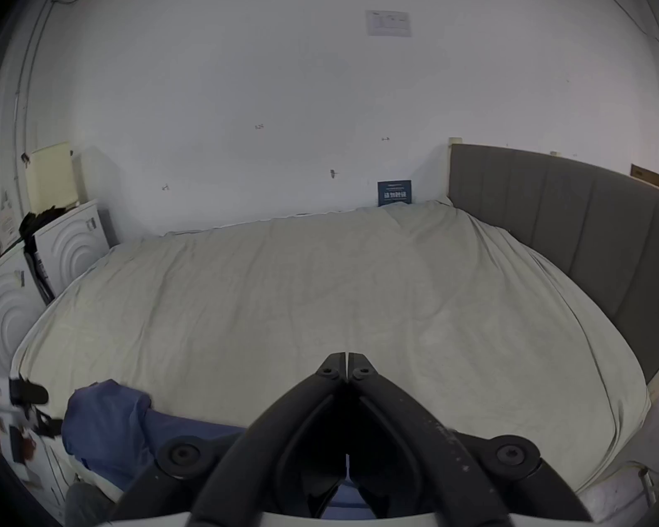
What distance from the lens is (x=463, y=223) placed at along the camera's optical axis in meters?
0.73

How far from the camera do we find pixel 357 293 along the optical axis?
1.668ft

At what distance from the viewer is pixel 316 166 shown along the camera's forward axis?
1089mm

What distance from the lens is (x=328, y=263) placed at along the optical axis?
2.102ft

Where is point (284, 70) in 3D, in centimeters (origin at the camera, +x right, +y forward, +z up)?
(-23.5, 86.1, 90.0)

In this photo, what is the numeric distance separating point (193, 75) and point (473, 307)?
1.52 m

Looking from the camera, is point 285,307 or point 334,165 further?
point 334,165

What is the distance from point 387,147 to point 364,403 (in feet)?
3.85

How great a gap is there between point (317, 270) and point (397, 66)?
1.04 m

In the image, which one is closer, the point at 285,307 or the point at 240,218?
the point at 285,307

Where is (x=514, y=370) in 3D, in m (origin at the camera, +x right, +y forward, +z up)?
(0.287, 0.272, -0.175)

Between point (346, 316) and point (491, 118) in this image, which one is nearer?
point (346, 316)

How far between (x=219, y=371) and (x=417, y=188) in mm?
1153

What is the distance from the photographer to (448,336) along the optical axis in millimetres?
366

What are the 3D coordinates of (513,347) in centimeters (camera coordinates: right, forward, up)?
(31.0, 30.6, -15.0)

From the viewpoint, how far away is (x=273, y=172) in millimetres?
1102

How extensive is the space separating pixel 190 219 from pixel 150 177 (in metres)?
0.38

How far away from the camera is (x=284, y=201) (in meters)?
1.17

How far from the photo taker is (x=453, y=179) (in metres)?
0.95

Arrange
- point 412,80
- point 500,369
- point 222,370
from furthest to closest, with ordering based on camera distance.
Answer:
point 412,80
point 222,370
point 500,369

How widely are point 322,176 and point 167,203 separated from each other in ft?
3.07

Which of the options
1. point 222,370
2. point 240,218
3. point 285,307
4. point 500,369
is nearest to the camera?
point 500,369

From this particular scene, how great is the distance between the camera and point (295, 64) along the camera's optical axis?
2.771ft
